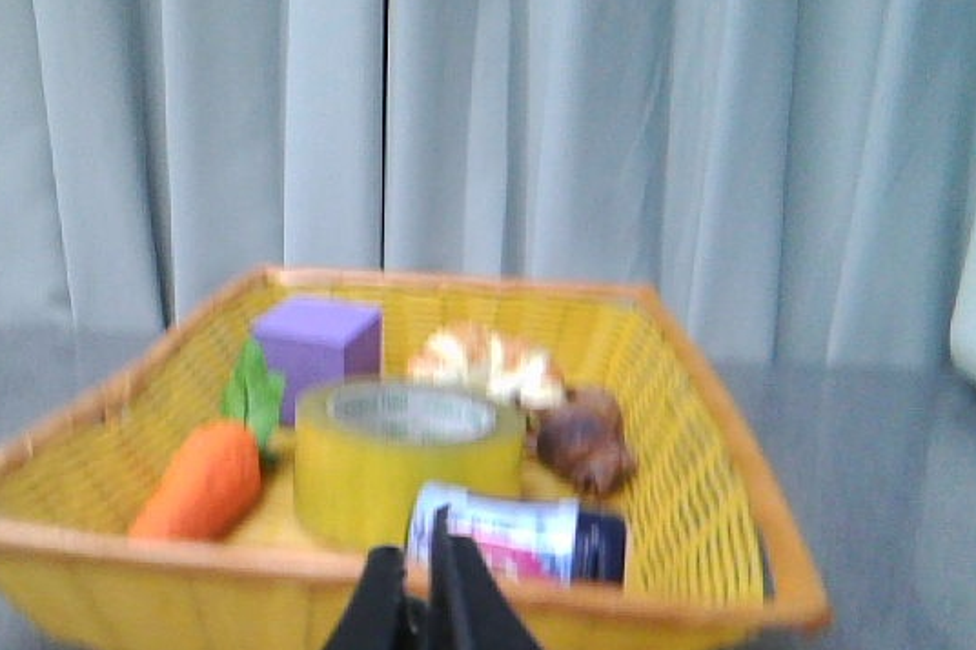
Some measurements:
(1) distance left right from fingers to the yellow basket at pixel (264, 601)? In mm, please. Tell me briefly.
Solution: About 48 millimetres left, I think.
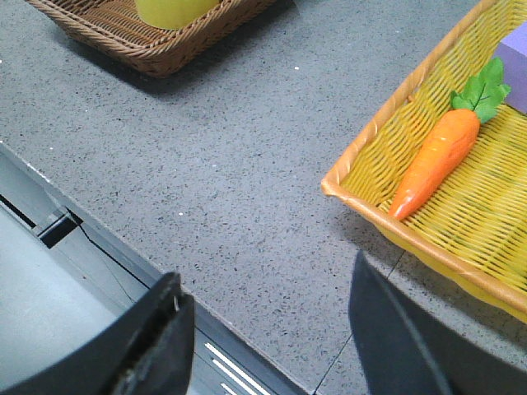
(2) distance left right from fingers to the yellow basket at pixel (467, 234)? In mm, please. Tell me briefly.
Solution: About 169 millimetres right, I think.
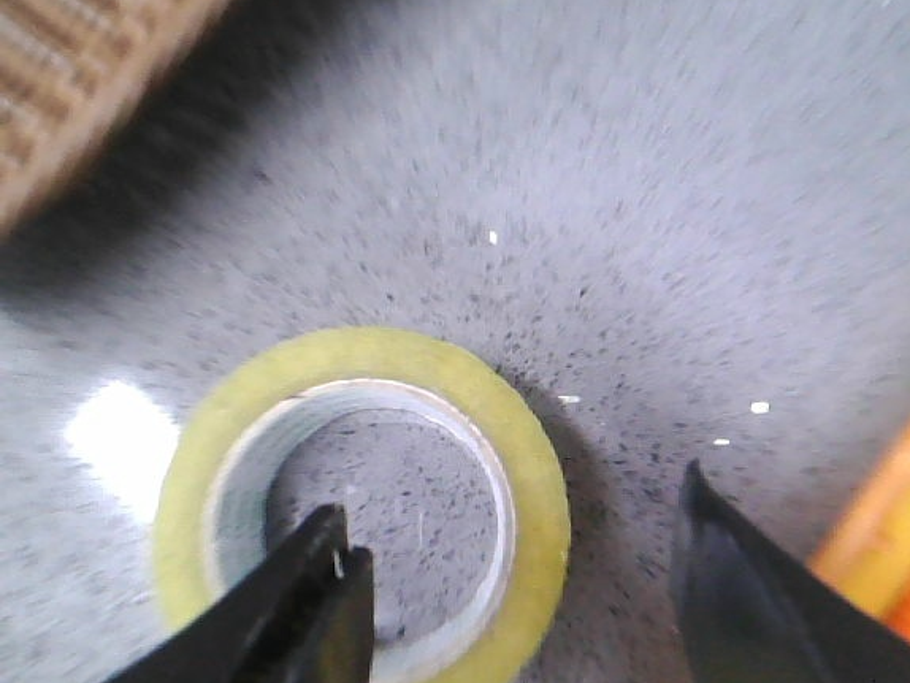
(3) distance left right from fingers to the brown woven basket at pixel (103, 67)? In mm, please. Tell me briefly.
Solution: About 107 millimetres left, I think.
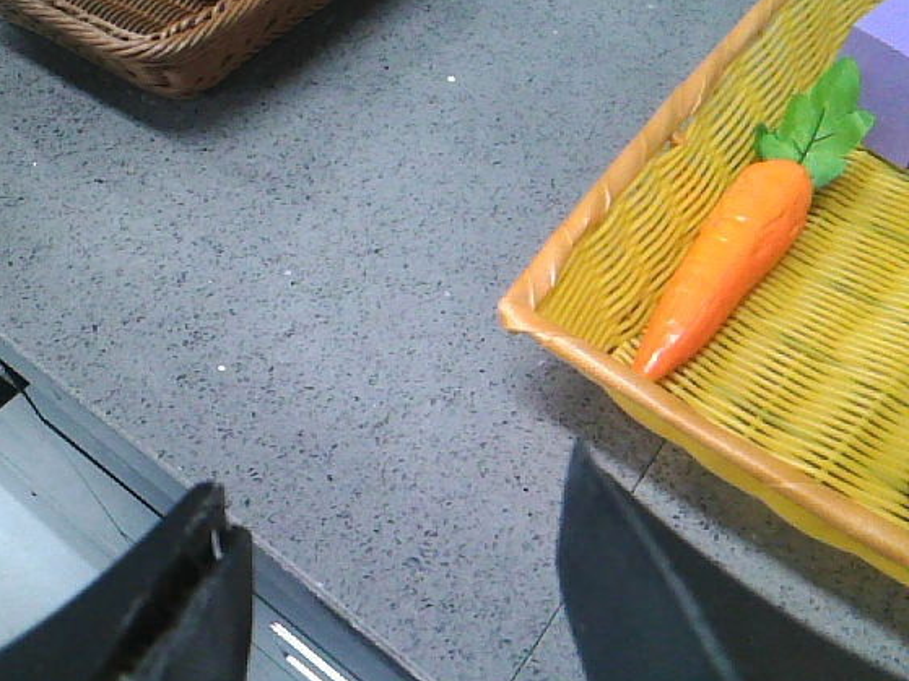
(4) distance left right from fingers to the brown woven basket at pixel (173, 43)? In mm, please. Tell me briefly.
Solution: About 112 millimetres left, I think.
